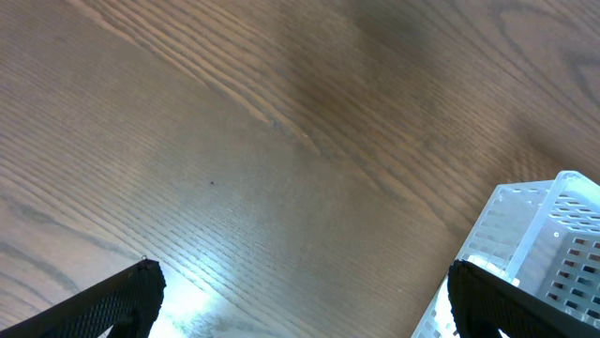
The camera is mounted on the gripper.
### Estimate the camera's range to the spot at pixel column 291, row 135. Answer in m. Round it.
0.32 metres.

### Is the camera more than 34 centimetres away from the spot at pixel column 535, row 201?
Nope.

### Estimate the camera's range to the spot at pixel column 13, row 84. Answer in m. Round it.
0.30 metres.

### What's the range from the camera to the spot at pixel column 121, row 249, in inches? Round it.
12 inches.

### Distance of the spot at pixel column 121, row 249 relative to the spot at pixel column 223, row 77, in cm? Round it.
20 centimetres.

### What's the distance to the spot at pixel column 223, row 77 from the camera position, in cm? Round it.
32 centimetres.

